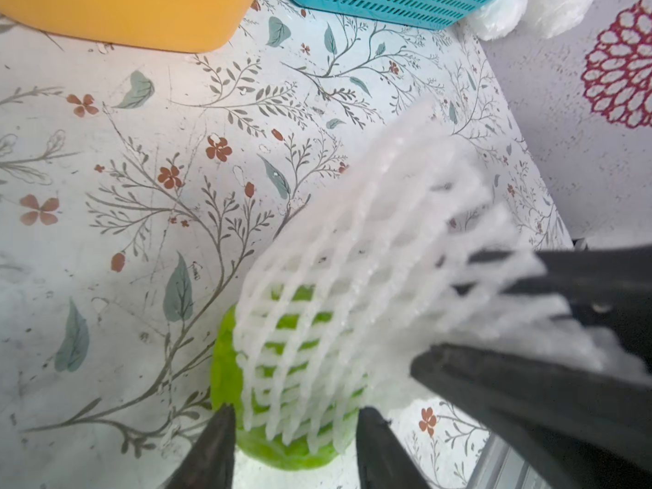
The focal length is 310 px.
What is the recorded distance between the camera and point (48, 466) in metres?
0.101

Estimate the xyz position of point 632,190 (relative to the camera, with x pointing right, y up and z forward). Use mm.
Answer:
(472, 78, 522)

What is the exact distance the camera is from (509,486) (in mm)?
262

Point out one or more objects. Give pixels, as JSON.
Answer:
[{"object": "net", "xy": [359, 244]}, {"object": "apple", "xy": [225, 358]}]

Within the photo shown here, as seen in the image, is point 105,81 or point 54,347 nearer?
point 54,347

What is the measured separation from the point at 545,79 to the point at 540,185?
0.166 m

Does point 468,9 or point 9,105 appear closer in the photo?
point 9,105

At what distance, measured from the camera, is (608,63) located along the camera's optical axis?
49.0cm

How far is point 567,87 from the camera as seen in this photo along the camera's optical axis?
0.525 metres

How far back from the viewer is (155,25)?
14.8cm

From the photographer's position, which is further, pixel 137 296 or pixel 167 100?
pixel 167 100

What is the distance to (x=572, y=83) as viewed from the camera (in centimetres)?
52.1

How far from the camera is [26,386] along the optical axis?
103 mm

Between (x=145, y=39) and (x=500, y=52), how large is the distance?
60.0 cm

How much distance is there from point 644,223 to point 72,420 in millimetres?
734

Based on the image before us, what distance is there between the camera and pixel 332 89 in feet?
0.838

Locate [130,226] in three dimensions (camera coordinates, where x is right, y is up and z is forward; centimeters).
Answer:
(-9.2, 0.8, 13.8)

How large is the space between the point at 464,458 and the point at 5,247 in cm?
30.0
